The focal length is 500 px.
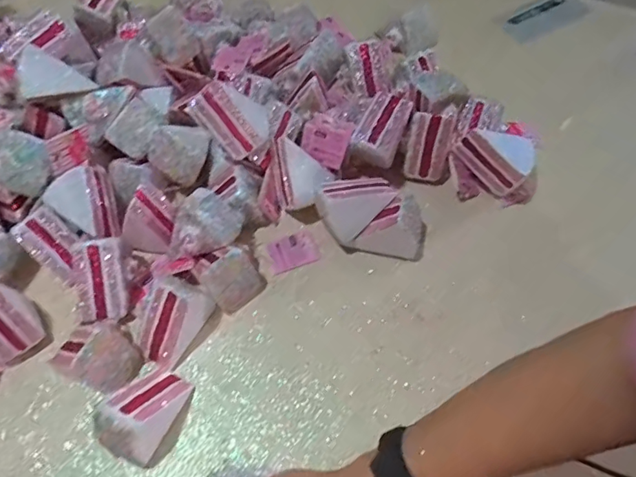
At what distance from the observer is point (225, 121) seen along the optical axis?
0.613m

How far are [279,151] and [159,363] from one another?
29.4 centimetres

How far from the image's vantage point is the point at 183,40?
712 mm

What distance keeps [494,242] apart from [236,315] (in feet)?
1.249

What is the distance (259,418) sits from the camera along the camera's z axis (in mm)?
522

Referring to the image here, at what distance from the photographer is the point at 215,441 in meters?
0.512

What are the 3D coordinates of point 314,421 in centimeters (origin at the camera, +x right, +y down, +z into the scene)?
(-0.4, 18.9, 51.8)

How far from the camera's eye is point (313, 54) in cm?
78.4

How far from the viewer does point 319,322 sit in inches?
22.99

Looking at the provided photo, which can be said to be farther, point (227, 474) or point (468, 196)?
point (468, 196)

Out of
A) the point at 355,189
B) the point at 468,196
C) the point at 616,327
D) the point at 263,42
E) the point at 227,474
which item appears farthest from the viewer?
the point at 263,42

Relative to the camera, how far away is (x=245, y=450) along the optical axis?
506 mm

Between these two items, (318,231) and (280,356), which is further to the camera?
(318,231)

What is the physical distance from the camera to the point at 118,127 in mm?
635

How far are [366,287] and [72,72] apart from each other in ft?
1.553

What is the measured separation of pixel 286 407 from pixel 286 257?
18.9 centimetres

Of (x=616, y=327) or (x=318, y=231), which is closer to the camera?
(x=616, y=327)

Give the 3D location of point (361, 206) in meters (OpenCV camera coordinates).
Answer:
(0.054, -0.040, 0.619)

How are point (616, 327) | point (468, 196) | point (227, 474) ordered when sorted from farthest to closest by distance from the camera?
point (468, 196)
point (227, 474)
point (616, 327)

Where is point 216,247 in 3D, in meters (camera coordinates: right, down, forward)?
(-0.118, 0.011, 0.579)

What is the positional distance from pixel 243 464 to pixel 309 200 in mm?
312

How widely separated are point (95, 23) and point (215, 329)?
0.572 metres

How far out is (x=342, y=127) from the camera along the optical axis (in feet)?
2.153
